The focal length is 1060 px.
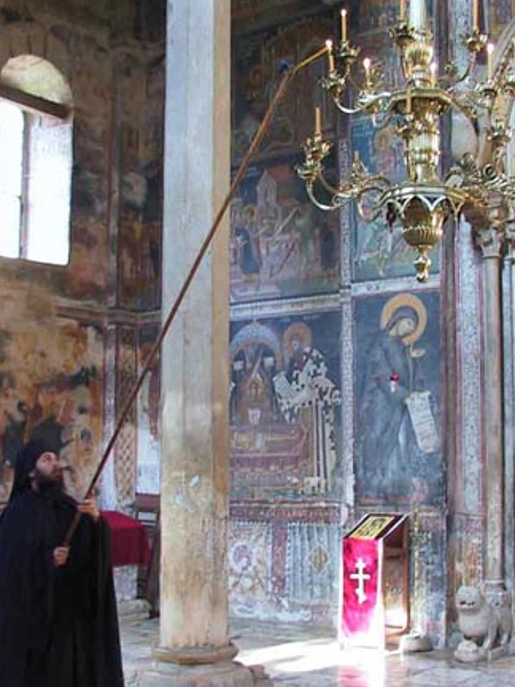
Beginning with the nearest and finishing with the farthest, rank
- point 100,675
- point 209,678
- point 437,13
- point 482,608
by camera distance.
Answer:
point 100,675, point 209,678, point 482,608, point 437,13

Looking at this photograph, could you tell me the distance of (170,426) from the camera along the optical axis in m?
6.85

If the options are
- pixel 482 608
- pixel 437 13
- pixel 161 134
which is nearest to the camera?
pixel 482 608

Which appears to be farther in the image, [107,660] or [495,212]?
[495,212]

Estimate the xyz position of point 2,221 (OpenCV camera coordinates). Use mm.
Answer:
(-2740, -1305, 11464)

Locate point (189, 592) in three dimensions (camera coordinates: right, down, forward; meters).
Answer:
(-0.43, 1.57, 6.67)

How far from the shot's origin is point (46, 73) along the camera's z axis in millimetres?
11790

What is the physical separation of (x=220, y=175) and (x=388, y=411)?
365 centimetres

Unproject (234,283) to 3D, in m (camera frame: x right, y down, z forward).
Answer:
(-0.25, -0.64, 11.36)

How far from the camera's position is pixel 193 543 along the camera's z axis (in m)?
6.70

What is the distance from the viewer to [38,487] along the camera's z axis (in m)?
5.26

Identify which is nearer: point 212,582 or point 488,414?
point 212,582

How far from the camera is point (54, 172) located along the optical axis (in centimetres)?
1182

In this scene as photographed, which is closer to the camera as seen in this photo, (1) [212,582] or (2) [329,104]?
(1) [212,582]

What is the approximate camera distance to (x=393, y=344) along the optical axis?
9951mm

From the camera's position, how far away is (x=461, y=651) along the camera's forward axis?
8.50 meters

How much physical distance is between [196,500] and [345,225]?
14.8 feet

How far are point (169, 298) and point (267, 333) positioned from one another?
4185mm

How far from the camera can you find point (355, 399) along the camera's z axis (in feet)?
33.4

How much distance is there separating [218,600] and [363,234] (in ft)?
15.2

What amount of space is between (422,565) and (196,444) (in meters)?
3.56

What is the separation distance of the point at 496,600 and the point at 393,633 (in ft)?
3.18

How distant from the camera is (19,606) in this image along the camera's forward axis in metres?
5.02
